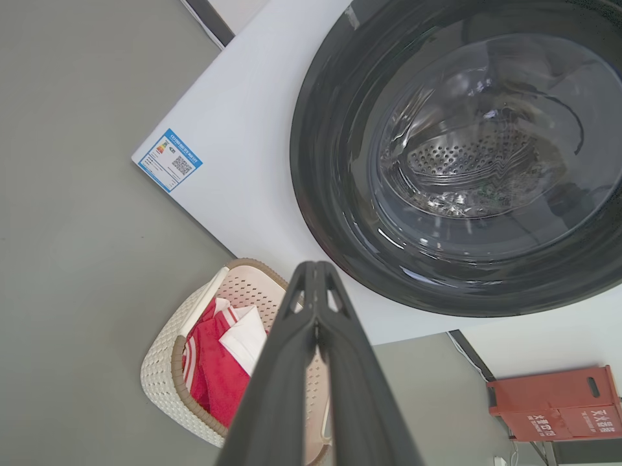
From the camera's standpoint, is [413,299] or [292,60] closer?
[292,60]

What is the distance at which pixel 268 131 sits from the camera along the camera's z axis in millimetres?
439

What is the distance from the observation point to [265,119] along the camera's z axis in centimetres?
42.9

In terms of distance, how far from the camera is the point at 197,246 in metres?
0.589

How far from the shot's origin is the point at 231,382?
1.383ft

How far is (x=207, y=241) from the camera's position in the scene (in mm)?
608

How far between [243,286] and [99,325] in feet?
0.653

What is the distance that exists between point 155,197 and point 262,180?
0.210m

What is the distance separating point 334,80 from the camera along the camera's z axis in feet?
1.147

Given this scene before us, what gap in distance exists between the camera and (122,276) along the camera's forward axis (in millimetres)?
474

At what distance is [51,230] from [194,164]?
0.697ft

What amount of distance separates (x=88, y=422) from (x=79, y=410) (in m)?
0.019

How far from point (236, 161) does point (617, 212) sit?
0.521 metres

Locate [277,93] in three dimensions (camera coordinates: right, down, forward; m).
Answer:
(-0.043, -0.179, 0.401)

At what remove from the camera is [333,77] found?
34.8cm

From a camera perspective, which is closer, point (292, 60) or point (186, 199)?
point (292, 60)

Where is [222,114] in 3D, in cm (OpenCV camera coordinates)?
(-12.4, -16.6, 44.3)

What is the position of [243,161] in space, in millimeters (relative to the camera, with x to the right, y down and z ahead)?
(-103, -109, 481)

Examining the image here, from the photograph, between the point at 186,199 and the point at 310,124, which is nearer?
the point at 310,124

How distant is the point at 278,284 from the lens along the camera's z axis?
50.8cm
